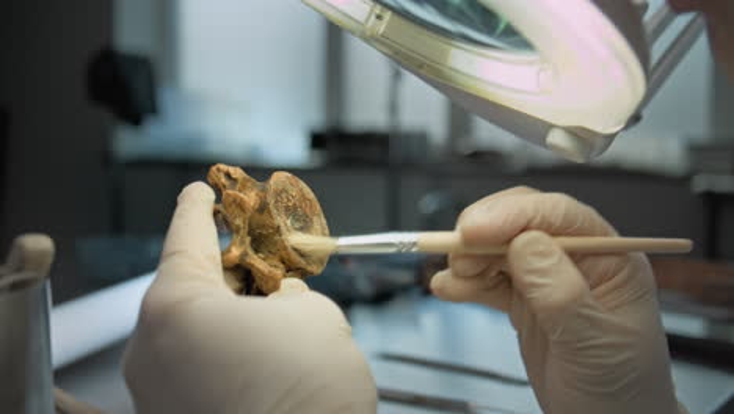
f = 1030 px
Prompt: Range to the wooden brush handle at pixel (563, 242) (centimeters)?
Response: Roughly 50.5 cm.

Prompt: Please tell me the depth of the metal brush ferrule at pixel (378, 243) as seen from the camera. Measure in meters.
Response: It's 0.495 m away.

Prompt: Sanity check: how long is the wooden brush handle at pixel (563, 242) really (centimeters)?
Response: My estimate is 13.1 cm.

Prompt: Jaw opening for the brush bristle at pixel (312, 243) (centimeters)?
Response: About 1.0 cm, judging by the image.

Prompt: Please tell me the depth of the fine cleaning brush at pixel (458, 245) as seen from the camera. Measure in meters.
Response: Close to 0.493 m.

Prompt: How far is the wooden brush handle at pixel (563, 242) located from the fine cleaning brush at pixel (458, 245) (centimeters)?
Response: Just about 5.4 cm.

